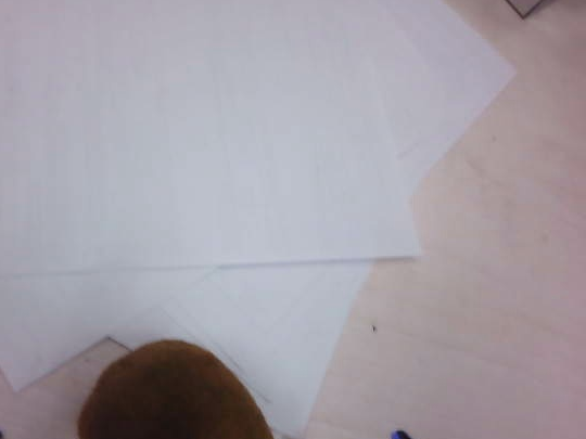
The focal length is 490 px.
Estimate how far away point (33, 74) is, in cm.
23.7
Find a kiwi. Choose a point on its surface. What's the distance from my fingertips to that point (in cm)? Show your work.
Where the fingertips would meet: pixel (198, 437), depth ≈ 9.6 cm
Kiwi: pixel (176, 425), depth ≈ 15.4 cm
Ahead = object depth - fingertip depth = 15.4 - 9.6 = 5.8 cm
Right of the fingertips ≈ -1.3 cm
Down from the fingertips ≈ 1.9 cm
Distance = √(ahead² + right² + down²) = √(5.8² + (-1.3)² + 1.9²) = 6.2 cm
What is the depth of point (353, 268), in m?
0.25
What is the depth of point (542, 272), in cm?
29.4
